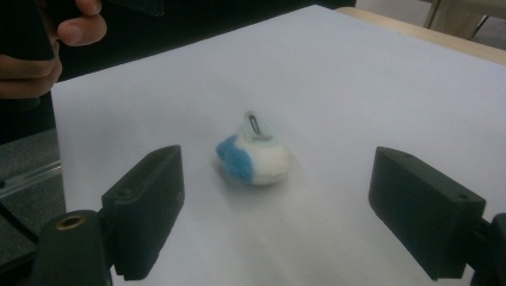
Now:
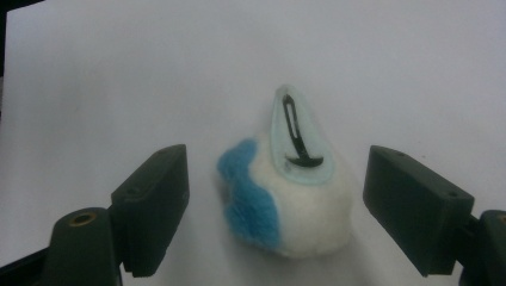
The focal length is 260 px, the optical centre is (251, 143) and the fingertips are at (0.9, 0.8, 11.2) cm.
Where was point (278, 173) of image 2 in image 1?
[249, 143]
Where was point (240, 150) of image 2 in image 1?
[228, 139]
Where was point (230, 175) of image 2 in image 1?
[224, 150]
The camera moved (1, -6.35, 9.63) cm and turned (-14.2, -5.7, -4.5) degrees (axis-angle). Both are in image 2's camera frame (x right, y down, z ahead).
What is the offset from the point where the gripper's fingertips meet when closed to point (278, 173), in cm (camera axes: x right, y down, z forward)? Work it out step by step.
Match in image 1: (249, 143)
Lens distortion: small
Corrected for the turn = (249, 143) rotated by (14.2, 5.7, 4.5) degrees = (278, 78)
Parallax in y = 78 - 173 = -95 px
Pixels from centre = 78 - 143 = -65 px
Depth = (focal length * move down - pixels from centre * move ahead) / parallax = (260 * (-6.35) - (-65) * 9.63) / (-95) = (-1651 - (-625.95)) / (-95) = -1025.05 / (-95) = 10.8 cm
Right of the camera = (x - centre x) * depth / focal length = (278 - 251) * 10.8 / 260 = 1.1 cm
Down from the camera = (y - centre y) * depth / focal length = (173 - 143) * 10.8 / 260 = 1.2 cm
From the fingertips = (right, down, depth) - fingertips = (1.1, 1.2, 10.8) - (0.9, 0.8, 11.2) = (0.2, 0.4, -0.4) cm
Between the fingers? yes
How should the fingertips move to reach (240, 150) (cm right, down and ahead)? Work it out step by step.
Match in image 1: (228, 139)
Lens distortion: small
Corrected for the turn = (228, 139) rotated by (14.2, 5.7, 4.5) degrees = (257, 72)
Parallax in y = 72 - 150 = -78 px
Pixels from centre = 72 - 143 = -71 px
Depth = (focal length * move down - pixels from centre * move ahead) / parallax = (260 * (-6.35) - (-71) * 9.63) / (-78) = (-1651 - (-683.73)) / (-78) = -967.27 / (-78) = 12.4 cm
Right of the camera = (x - centre x) * depth / focal length = (240 - 251) * 12.4 / 260 = -0.5 cm
Down from the camera = (y - centre y) * depth / focal length = (150 - 143) * 12.4 / 260 = 0.3 cm
From the fingertips = (right, down, depth) - fingertips = (-0.5, 0.3, 12.4) - (0.9, 0.8, 11.2) = (-1.4, -0.5, 1.2) cm
Between the fingers? maybe
